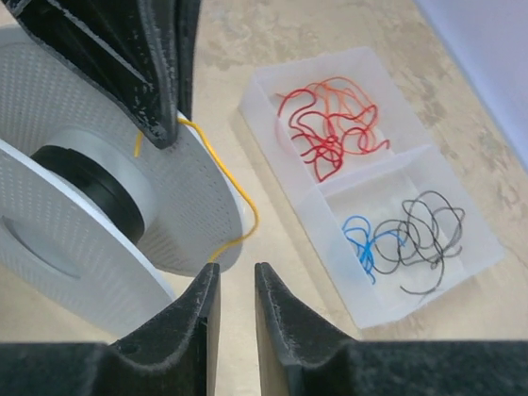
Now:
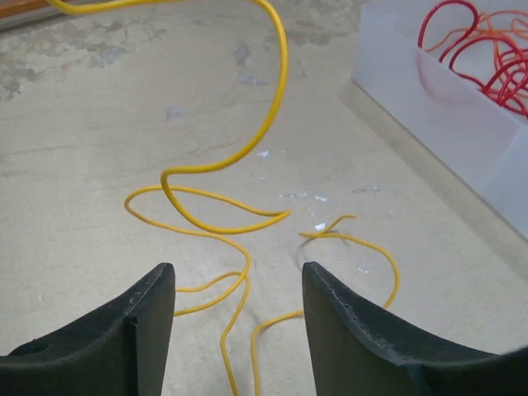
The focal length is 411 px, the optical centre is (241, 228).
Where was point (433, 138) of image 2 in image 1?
[277, 168]
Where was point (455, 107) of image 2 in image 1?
[289, 158]
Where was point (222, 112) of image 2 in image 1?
hidden
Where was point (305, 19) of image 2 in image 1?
[215, 41]
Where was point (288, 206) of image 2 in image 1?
hidden
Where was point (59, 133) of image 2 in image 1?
hidden
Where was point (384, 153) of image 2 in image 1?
[247, 170]
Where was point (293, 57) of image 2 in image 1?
[201, 76]
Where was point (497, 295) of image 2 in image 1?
[287, 267]
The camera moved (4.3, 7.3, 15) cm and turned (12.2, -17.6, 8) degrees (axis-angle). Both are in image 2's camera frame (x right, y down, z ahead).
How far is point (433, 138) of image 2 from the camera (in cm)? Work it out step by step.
Same point in image 1: (277, 168)
Lens distortion: small
Without the rotation = (277, 168) rotated by (-12.2, 17.6, -8) degrees = (408, 241)
Disparity in y = 241 - 138 = 103 px
Pixels from centre = 241 - 228 = 13 px
Depth = (focal length * move down - pixels from centre * move ahead) / disparity = (411 * 7.3 - 13 * 15) / 103 = (3000.3 - 195) / 103 = 2805.3 / 103 = 27.2 cm
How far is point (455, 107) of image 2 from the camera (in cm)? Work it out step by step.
Same point in image 1: (289, 158)
Lens distortion: small
Without the rotation = (289, 158) rotated by (-12.2, 17.6, -8) degrees = (419, 229)
Disparity in y = 229 - 107 = 122 px
Pixels from centre = 229 - 228 = 1 px
Depth = (focal length * move down - pixels from centre * move ahead) / disparity = (411 * 7.3 - 1 * 15) / 122 = (3000.3 - 15) / 122 = 2985.3 / 122 = 24.5 cm
